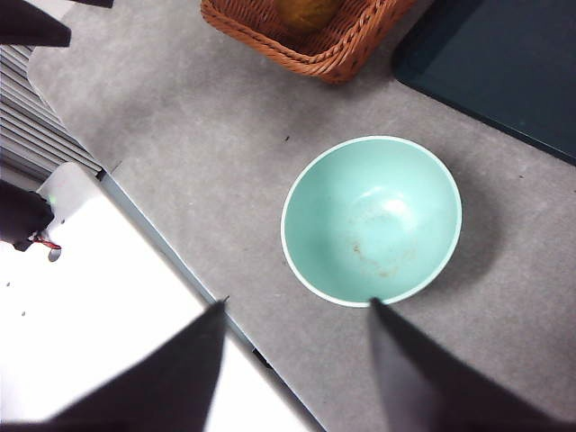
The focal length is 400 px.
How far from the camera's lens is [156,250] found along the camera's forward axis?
396 mm

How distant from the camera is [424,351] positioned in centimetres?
8.8

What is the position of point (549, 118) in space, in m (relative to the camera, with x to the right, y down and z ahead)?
(0.183, -0.070, 0.294)

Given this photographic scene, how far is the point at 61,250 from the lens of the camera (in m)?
0.445

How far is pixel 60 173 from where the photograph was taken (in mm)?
493

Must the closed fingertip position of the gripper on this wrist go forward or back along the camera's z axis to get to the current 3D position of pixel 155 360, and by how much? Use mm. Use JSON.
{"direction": "back", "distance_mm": 37}

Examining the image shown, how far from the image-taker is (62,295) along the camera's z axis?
1.384 ft

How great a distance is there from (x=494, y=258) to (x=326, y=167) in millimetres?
134

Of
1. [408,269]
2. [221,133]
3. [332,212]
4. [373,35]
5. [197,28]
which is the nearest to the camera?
[408,269]

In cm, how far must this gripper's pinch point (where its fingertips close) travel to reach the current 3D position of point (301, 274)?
15.4

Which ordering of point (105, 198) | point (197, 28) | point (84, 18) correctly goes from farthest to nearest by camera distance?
point (84, 18) > point (197, 28) > point (105, 198)

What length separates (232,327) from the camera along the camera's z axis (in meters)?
0.341

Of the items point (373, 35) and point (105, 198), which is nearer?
point (373, 35)

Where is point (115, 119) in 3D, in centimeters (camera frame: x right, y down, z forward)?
(-21.8, -11.6, 49.6)

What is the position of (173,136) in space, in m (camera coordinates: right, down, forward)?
(-0.134, -0.086, 0.446)

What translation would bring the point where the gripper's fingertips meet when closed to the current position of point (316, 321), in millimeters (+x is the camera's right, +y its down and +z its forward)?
(15, 53, 190)

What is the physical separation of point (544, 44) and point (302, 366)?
310 mm

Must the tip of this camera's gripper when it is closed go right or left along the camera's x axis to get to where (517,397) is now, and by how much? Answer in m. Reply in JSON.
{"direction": "right", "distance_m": 0.039}

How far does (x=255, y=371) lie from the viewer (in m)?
0.315

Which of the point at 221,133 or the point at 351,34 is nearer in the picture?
the point at 351,34

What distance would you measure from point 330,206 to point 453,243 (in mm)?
101

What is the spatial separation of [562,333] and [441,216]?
101mm

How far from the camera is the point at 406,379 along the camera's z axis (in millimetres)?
88

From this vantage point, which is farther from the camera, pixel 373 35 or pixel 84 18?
pixel 84 18

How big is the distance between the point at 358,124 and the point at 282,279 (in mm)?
152

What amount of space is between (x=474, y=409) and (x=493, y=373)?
0.728 feet

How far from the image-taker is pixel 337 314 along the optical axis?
31.0cm
